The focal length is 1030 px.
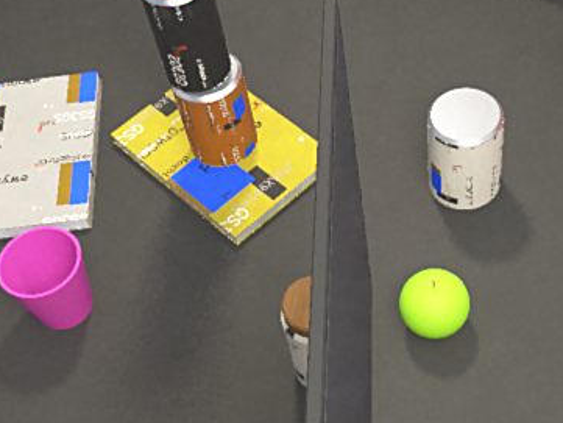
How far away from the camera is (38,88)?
122.2 cm

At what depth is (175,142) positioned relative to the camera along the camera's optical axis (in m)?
1.145

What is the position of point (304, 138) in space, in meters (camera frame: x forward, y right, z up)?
(1.124, 0.026, 0.079)

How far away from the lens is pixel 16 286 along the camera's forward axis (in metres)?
1.015

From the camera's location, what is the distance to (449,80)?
116.5cm

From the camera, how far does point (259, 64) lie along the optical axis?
48.02 inches

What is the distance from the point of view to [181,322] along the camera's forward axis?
1.023 metres

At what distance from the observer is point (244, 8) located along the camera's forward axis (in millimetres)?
1280

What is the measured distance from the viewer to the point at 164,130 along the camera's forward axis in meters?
1.158

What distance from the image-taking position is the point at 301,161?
3.624ft
